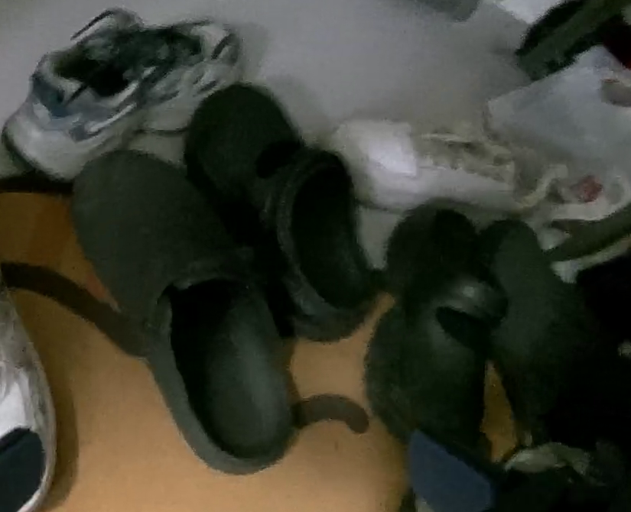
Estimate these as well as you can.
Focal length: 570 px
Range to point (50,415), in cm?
36.3 centimetres
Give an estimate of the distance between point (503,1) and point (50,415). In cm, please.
83.4 centimetres
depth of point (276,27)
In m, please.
0.665 metres
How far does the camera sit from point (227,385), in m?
0.428 metres
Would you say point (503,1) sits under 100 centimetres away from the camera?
yes
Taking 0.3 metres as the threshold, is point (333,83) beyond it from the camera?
yes
